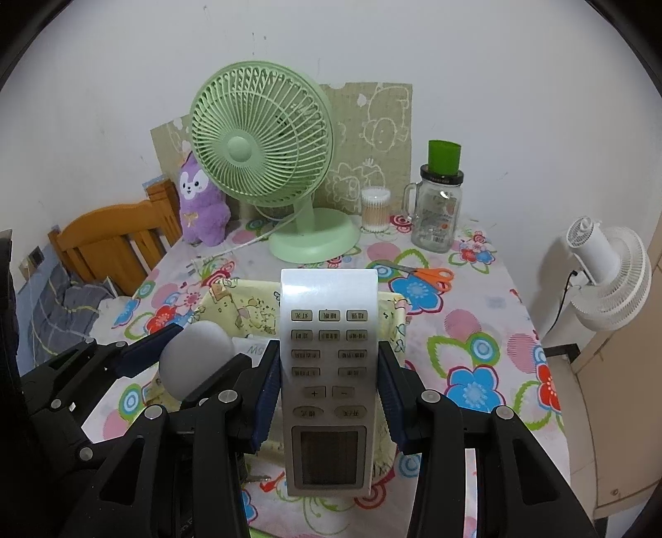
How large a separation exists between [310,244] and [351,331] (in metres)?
0.34

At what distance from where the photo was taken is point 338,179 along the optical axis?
510 millimetres

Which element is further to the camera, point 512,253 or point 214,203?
point 512,253

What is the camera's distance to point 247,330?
0.993 feet

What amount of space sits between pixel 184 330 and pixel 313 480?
114mm

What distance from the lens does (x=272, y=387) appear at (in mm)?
94

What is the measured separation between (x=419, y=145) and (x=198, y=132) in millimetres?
403

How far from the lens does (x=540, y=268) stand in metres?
0.57

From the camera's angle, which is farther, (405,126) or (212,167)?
(405,126)

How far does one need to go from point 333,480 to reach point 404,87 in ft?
1.80

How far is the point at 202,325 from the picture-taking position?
0.466 ft

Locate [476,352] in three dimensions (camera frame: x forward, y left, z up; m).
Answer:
(0.271, -0.182, -0.085)

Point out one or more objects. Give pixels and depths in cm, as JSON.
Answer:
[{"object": "remote", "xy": [329, 331], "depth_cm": 11.0}, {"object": "floral table", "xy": [476, 298], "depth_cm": 33.5}]

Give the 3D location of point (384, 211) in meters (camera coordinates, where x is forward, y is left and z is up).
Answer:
(0.458, -0.104, 0.136)

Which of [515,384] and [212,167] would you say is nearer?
[515,384]

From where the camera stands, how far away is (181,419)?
0.07 metres

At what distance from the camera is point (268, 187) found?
310 millimetres

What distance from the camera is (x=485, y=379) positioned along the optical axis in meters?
0.24
